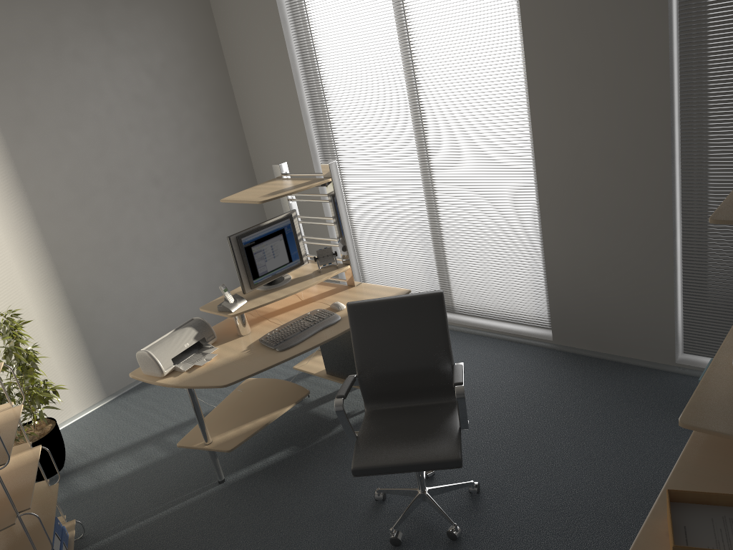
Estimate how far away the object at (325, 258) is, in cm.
413.8
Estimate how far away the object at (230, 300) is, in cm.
383.3
